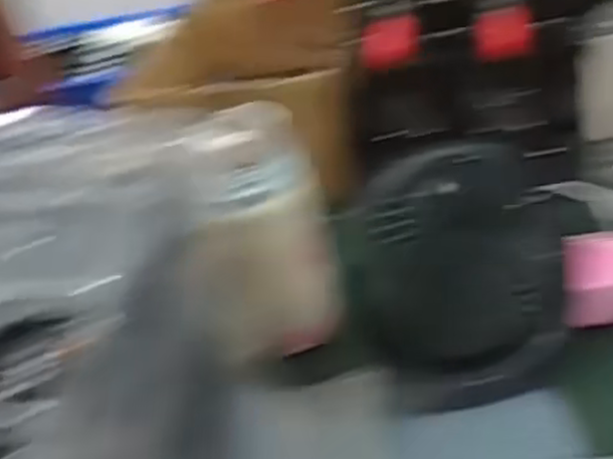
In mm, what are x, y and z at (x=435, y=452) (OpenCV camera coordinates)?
(89, 152, 514)

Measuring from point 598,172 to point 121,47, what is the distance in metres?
0.681

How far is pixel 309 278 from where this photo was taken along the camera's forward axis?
566 mm

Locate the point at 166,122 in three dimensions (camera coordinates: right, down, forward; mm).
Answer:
(-93, -72, 507)

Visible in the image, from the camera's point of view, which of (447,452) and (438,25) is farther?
(438,25)

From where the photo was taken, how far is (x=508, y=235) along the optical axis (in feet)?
1.652

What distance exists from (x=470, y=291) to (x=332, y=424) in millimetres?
134

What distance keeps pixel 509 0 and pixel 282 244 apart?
32.4cm

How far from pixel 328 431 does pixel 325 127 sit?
0.323 metres

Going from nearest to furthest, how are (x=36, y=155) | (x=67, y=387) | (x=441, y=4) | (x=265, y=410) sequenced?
(x=67, y=387)
(x=36, y=155)
(x=265, y=410)
(x=441, y=4)

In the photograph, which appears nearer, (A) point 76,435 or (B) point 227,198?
(A) point 76,435

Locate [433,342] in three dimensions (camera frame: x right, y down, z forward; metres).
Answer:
(0.091, 0.080, 0.526)

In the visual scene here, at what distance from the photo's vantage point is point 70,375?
33.1 cm

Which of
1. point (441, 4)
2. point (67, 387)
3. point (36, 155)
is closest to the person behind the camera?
point (67, 387)

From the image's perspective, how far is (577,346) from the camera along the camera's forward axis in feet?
1.951

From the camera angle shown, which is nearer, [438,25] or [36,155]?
[36,155]

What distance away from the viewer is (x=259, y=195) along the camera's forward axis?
524mm

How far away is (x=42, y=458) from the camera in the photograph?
0.312m

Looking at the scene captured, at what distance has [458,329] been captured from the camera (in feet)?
1.710

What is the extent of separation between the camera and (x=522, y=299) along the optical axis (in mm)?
506

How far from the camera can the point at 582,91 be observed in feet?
2.094

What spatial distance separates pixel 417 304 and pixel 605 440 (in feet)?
0.669

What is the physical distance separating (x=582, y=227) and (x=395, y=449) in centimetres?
26.9
